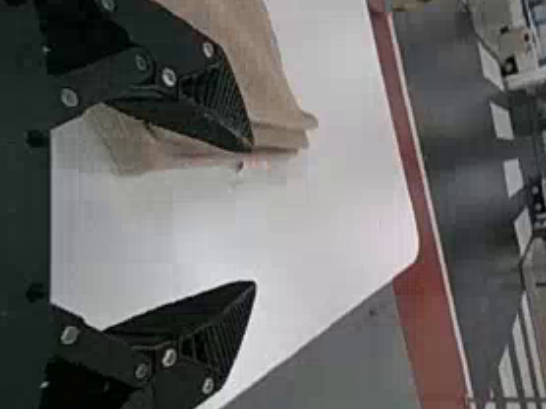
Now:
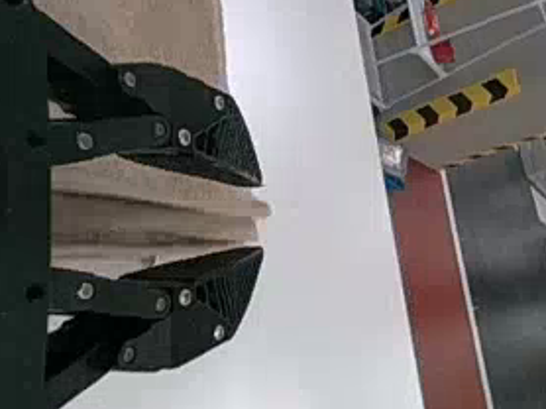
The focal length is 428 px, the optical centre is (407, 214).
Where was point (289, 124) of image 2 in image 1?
out of view
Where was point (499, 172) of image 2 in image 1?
[448, 25]
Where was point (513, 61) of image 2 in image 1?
out of view
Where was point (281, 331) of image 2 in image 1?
[302, 63]
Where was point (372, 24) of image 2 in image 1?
out of view
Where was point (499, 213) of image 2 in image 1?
[446, 68]
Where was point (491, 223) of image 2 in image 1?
[439, 78]
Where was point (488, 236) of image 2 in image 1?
[435, 91]
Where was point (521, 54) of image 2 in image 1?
out of view
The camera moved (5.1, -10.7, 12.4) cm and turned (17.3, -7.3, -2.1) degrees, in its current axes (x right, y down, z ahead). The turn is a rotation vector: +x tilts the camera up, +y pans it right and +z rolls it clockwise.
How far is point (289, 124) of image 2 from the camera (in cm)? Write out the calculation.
In image 1: out of view, so can't triangulate
Estimated depth ≈ 39.5 cm
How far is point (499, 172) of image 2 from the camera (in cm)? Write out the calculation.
In image 1: (448, 25)
Lens distortion: small
With the camera's turn undone = (448, 25) rotated by (-17.3, 7.3, 2.1) degrees = (503, 165)
Parallax in y = 165 - 172 = -7 px, too small to triangulate
Estimated depth ≈ 520.1 cm
